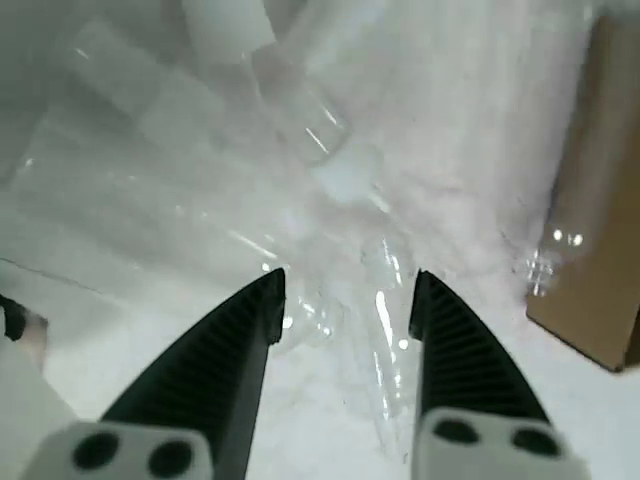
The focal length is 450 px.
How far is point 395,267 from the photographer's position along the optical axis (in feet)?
0.681

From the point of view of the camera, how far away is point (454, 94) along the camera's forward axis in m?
0.192

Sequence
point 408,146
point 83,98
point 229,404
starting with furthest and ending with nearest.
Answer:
1. point 408,146
2. point 83,98
3. point 229,404

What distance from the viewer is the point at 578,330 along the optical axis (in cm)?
22.4

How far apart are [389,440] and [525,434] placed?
18.2 cm

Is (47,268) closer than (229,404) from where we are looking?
No

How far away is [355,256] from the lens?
7.73 inches

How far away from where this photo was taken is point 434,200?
20.5cm

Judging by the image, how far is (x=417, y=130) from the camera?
0.620 ft

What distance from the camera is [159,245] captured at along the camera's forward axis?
0.527 ft

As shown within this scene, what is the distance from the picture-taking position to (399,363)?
0.226 m

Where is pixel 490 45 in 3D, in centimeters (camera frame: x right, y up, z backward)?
(7.4, 7.9, -19.1)

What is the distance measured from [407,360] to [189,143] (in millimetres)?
149

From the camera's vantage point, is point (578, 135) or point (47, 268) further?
point (578, 135)

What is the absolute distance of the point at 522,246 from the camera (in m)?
0.238

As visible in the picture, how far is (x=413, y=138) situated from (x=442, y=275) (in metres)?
0.071

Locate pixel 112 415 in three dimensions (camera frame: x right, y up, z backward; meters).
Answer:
(-0.037, -0.033, -0.083)

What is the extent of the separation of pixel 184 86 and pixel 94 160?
3.7cm

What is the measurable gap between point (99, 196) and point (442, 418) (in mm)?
122

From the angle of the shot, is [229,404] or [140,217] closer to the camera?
[229,404]

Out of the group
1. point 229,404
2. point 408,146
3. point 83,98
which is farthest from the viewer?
point 408,146

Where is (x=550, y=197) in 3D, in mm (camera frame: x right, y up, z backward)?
(122, 19, -235)

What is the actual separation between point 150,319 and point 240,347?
3.01 inches
